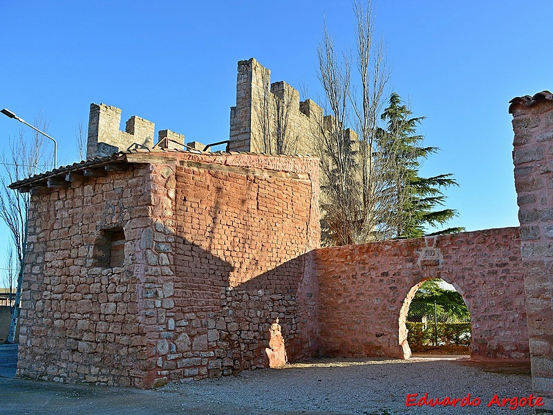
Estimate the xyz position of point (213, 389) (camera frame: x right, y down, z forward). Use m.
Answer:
(-0.95, 2.73, 7.38)

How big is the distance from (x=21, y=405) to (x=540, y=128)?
730cm

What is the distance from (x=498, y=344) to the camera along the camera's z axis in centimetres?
879

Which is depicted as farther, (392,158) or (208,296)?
(392,158)

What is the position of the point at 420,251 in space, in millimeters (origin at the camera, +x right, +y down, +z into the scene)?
(2877, 876, 9773)

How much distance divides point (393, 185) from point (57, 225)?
9.68 metres

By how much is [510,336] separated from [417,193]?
9.86 m

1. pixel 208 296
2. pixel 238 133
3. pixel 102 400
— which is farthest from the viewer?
pixel 238 133

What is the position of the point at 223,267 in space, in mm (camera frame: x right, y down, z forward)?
(-960, 1086, 8891)

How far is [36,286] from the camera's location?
9352 mm

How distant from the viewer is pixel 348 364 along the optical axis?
952 cm

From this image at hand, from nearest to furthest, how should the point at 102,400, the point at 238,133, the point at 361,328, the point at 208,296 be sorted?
the point at 102,400 < the point at 208,296 < the point at 361,328 < the point at 238,133

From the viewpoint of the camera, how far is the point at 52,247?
9.26 m

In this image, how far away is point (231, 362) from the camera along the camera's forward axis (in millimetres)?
8656

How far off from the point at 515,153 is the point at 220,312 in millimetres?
5487

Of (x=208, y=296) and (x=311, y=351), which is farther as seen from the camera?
(x=311, y=351)

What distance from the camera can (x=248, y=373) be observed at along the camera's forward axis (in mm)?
8797

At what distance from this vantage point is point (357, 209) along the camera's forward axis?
47.1 feet

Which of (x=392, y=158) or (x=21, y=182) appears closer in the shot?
(x=21, y=182)

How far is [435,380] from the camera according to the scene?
733 centimetres

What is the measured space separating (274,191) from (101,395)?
16.2 feet

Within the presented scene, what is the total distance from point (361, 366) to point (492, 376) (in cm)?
242

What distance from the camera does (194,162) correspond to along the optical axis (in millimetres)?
8680
